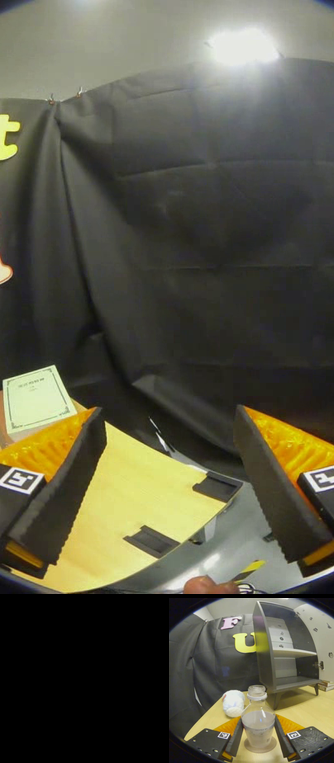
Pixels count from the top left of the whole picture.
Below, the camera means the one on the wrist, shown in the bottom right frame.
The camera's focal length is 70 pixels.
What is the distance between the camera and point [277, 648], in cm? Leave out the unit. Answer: 29.6
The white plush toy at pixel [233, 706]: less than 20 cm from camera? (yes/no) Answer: No.
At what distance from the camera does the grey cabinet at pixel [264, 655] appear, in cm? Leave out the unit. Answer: 36.1
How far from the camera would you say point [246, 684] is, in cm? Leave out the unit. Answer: 77.9
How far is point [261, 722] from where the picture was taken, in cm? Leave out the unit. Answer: 9.4
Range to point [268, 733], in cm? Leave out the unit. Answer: 9.8
